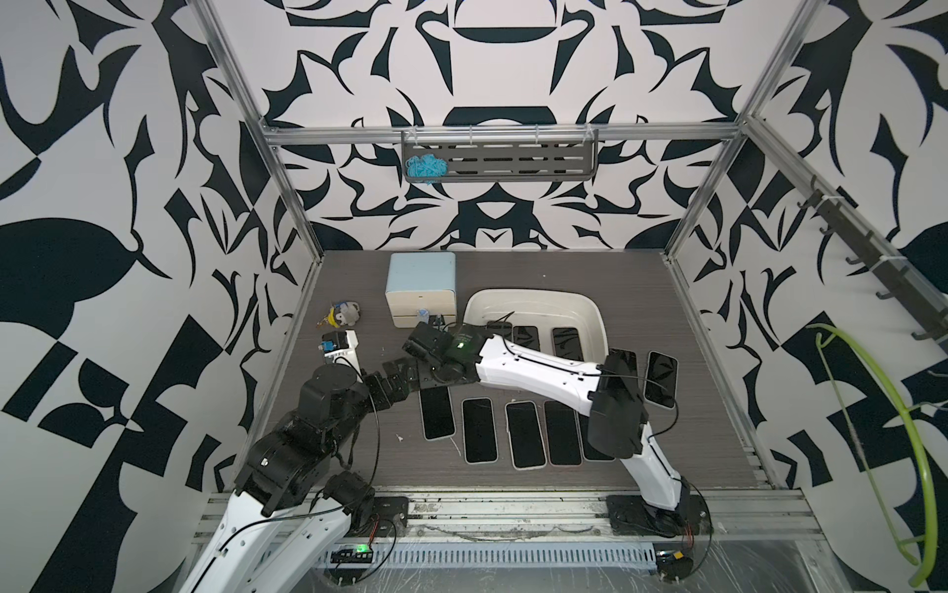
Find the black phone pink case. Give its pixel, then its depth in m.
(478, 413), 0.885 m
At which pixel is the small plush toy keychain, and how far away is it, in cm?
(345, 314), 101.4 cm
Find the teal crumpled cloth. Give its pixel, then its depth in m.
(427, 167), 0.922 m
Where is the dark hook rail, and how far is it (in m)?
(917, 301), 0.552 m
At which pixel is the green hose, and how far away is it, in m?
(931, 560), 0.503 m
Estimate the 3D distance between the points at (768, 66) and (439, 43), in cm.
72.6
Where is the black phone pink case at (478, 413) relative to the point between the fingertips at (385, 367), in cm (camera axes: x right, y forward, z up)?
17.5, 18.6, -14.7
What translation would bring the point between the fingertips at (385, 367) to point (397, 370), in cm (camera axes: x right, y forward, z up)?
4.2, -9.3, 1.4
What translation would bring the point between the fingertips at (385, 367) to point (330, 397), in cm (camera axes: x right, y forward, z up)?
-1.4, -22.8, 1.0
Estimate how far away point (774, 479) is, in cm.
84.7
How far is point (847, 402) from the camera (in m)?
0.672
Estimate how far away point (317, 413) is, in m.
0.467
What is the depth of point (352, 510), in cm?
63.1
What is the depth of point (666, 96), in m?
0.885
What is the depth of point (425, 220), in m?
1.163
